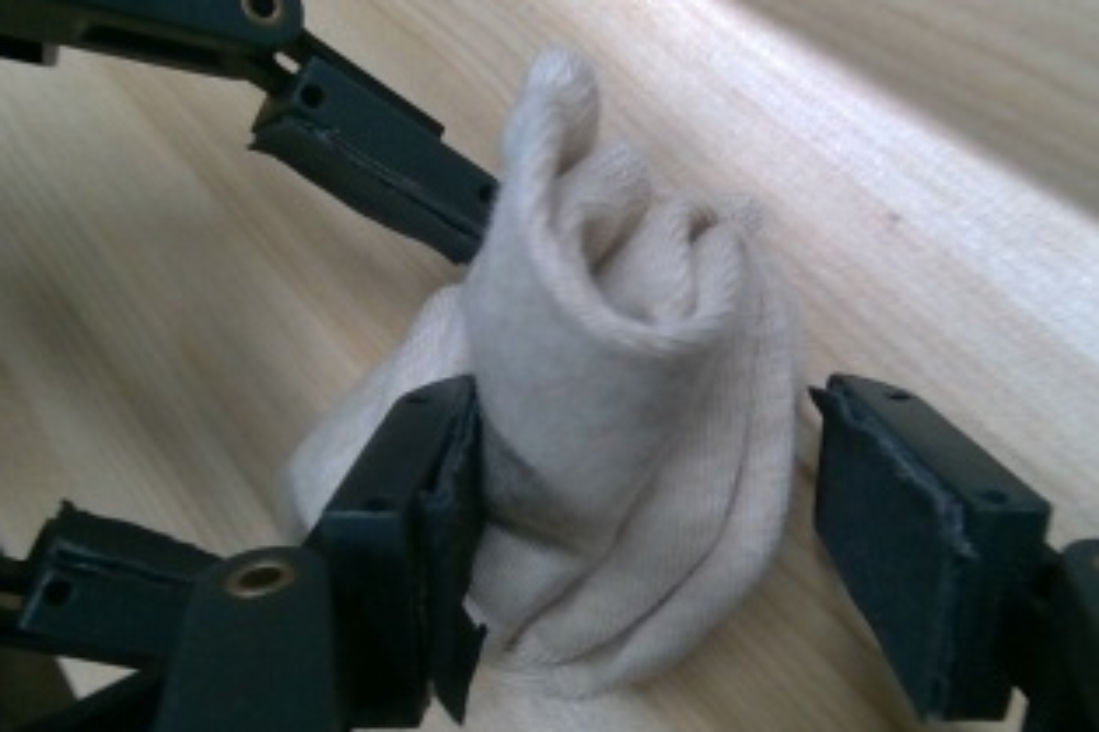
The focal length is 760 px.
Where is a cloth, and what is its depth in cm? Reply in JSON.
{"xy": [628, 418], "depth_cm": 7.5}
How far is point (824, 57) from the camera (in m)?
0.125
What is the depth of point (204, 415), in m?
0.146
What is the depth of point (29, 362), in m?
0.165
